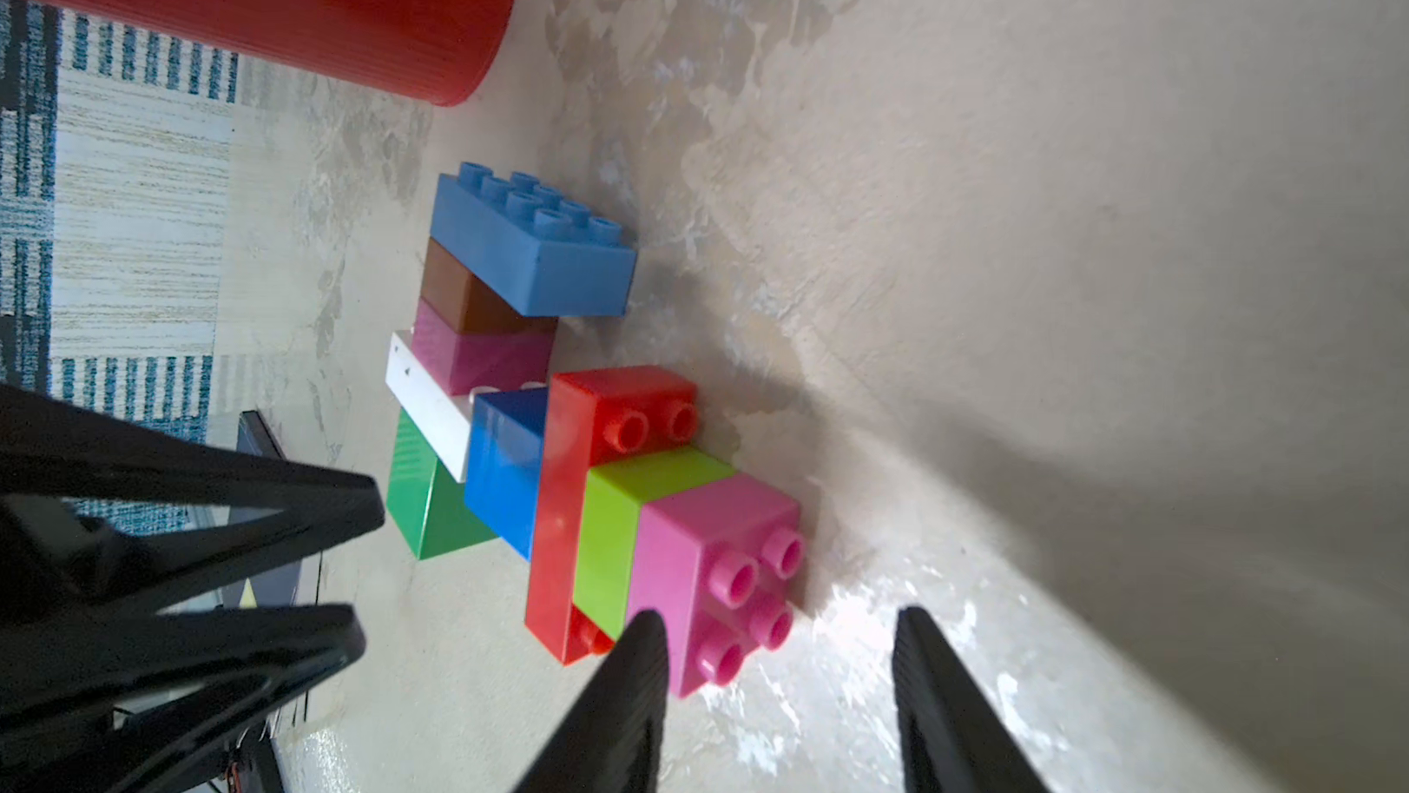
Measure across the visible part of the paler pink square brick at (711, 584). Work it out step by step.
True size ≈ 3.4 cm
Edge pixels: (633, 572), (782, 596)
Size in pixels = √((782 − 633)² + (596 − 572)²) = 151 px
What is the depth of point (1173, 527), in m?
0.094
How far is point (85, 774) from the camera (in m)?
0.110
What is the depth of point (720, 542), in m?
0.117
